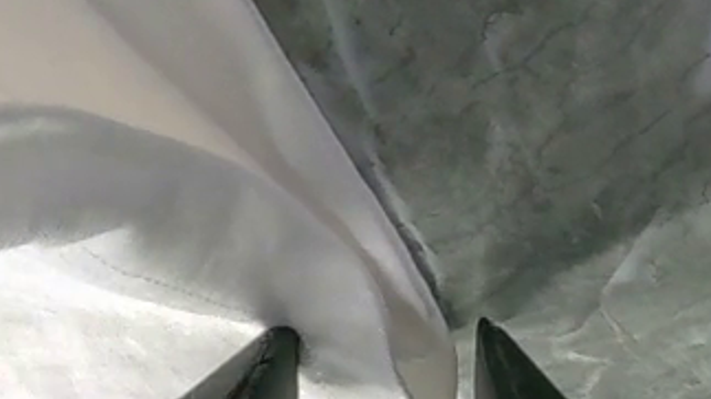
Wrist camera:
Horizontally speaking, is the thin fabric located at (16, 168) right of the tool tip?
no
